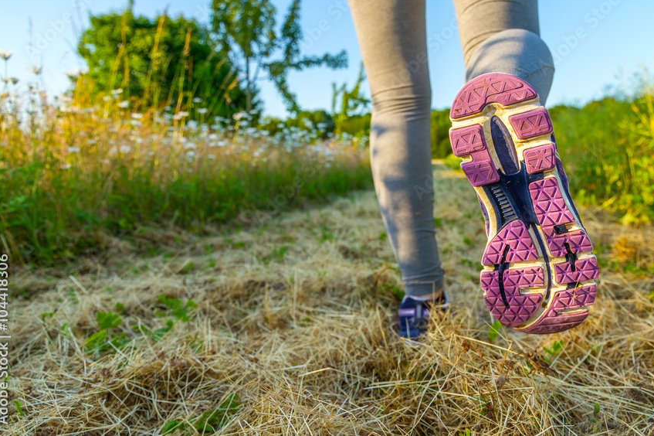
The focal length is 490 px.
the blue sneaker at (418, 315) distance to camera	734 mm
additional distance pixel (398, 180) beyond pixel (507, 103)	221 mm
the purple running shoe at (523, 207) distance from viewpoint	506 mm
pixel (494, 205) depth estimate	517 mm
the blue sneaker at (418, 315) / the purple running shoe at (523, 207) distance	301 mm
d(pixel (507, 103), pixel (494, 205))	107 mm
